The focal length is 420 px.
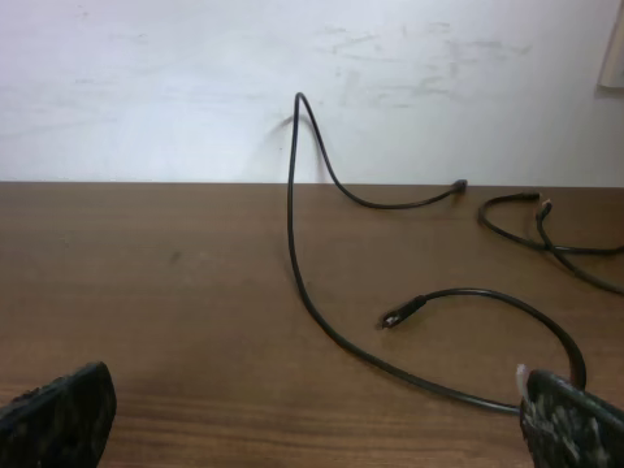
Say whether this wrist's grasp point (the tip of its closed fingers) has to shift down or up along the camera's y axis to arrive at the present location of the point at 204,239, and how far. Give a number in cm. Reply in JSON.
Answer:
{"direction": "up", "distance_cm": 2.8}

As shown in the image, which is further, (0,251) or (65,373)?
(0,251)

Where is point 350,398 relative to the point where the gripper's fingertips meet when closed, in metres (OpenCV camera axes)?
(0.025, 0.080, 0.199)

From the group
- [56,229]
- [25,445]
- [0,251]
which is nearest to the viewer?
[25,445]

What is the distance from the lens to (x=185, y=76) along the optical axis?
1.868 ft

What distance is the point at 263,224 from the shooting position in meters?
0.520

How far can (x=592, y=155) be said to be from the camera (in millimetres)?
579

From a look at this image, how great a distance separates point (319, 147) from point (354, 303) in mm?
289

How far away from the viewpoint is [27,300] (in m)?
0.399

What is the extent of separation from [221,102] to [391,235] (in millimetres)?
300

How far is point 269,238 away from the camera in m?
0.491

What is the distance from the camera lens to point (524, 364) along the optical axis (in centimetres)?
31.7

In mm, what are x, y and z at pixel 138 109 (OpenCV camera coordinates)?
(-244, -175, 597)

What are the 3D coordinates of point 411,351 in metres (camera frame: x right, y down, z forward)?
(0.079, 0.093, 0.332)

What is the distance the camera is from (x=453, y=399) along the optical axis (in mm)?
290

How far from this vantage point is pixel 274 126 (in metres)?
0.594

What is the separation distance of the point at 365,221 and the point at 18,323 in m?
0.368

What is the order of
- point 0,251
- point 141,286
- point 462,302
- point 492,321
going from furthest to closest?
point 0,251 → point 141,286 → point 462,302 → point 492,321

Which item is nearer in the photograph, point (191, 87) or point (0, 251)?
point (0, 251)

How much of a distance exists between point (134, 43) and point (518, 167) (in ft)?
1.810

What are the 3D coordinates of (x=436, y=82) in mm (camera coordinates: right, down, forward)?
(164, -199, 549)

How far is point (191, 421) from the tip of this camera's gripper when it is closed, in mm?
222

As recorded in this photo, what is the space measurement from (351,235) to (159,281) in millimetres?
214

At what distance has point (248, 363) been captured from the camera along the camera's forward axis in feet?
1.067

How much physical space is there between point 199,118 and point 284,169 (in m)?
0.138

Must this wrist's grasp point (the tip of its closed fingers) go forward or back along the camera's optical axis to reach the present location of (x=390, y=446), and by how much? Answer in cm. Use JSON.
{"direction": "forward", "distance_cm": 16.7}

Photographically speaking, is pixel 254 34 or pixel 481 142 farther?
pixel 481 142
